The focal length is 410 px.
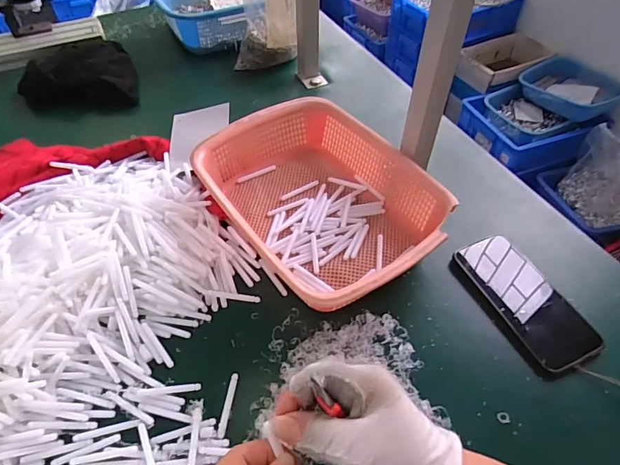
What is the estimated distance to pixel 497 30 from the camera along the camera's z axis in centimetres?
143.8

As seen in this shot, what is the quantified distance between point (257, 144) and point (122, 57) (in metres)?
0.394

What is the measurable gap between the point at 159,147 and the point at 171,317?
0.267 metres

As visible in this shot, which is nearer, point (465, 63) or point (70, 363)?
point (70, 363)

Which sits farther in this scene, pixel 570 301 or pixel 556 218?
pixel 556 218

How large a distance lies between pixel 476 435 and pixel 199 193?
410 mm

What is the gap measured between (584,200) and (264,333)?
1.188 meters

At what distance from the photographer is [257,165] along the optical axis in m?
0.588

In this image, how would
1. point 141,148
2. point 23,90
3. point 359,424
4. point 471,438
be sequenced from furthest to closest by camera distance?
point 23,90 → point 141,148 → point 471,438 → point 359,424

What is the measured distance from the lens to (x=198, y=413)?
381 millimetres

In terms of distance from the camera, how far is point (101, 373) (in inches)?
16.03

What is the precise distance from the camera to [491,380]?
1.324ft

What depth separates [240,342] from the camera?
0.435m

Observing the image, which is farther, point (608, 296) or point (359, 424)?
point (608, 296)

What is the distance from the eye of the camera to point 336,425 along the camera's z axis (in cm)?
25.8

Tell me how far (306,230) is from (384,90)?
346 millimetres

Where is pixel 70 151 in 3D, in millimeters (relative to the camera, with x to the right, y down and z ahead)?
(-358, -121, 613)

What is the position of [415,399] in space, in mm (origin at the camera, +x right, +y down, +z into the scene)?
(100, 159, 389)

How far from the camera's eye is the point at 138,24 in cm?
88.3

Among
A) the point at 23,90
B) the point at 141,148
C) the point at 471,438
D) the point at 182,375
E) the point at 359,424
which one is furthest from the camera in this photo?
the point at 23,90

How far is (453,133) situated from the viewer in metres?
0.622

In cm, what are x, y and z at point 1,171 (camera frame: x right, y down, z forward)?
(-42.7, -8.4, 56.7)

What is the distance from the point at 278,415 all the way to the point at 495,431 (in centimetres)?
22.5
